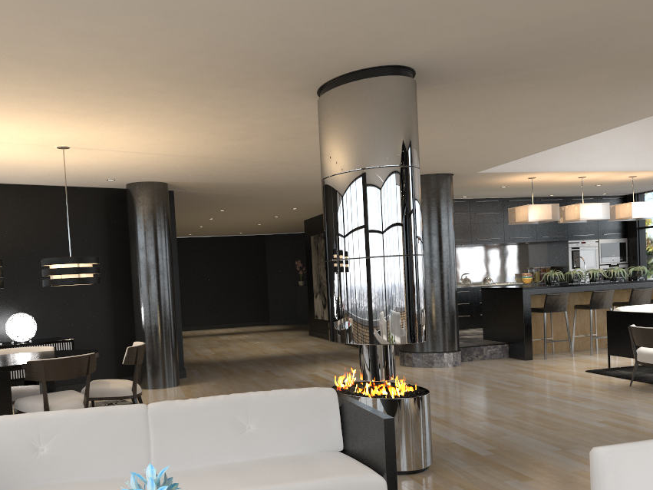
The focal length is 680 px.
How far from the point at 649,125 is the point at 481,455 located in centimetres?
773

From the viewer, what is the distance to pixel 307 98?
17.4ft

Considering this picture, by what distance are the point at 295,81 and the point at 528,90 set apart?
1.89 meters

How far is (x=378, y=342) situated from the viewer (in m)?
4.55

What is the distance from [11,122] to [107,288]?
3994mm

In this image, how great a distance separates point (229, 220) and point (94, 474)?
12.2 meters

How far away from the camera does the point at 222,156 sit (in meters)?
7.46

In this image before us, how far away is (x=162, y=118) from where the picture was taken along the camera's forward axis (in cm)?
564

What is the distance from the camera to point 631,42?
14.6 ft

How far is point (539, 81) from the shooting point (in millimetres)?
5239

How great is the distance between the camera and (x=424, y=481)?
4.34 m

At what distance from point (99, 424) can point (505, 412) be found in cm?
435

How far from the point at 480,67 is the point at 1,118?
364cm

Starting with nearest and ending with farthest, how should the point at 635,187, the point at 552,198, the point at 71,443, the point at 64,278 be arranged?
the point at 71,443, the point at 64,278, the point at 635,187, the point at 552,198

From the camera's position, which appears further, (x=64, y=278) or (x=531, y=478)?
(x=64, y=278)

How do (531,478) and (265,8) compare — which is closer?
(265,8)

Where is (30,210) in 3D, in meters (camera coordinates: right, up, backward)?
(-3.77, 0.44, -8.56)

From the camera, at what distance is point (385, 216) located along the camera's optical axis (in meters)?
4.56

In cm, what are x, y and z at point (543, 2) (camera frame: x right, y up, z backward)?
(113, 125, -371)

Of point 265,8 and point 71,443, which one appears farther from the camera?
point 265,8

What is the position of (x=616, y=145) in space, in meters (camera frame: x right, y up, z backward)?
(4.36, 1.48, -10.56)

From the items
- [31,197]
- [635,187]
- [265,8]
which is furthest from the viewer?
[635,187]

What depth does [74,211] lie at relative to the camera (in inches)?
351
